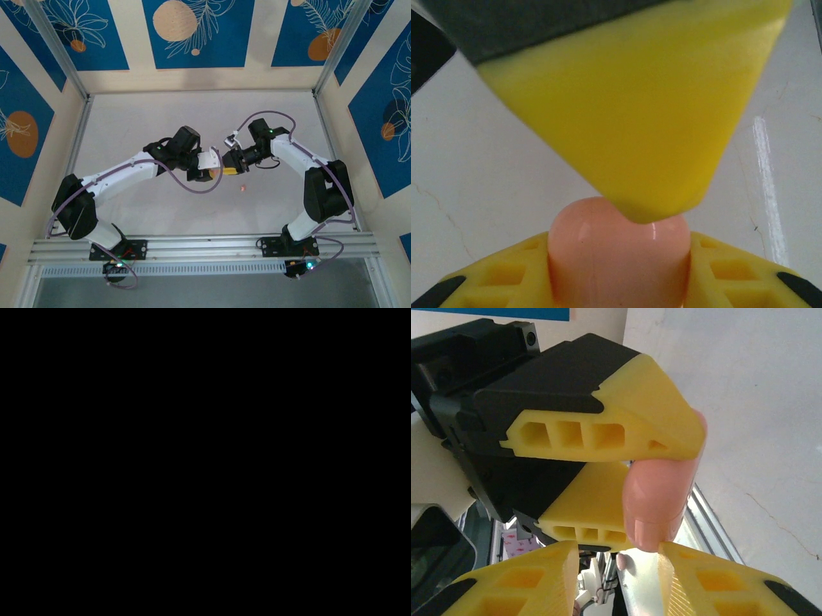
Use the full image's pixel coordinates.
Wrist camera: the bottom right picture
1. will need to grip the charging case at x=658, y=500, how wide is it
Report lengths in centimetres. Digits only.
2.2
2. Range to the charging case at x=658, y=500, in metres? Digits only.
0.081
